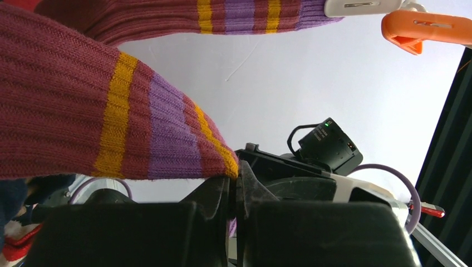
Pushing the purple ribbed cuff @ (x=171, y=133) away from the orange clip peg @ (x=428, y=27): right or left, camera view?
Left
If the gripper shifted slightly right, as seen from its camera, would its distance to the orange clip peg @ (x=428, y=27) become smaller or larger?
Smaller
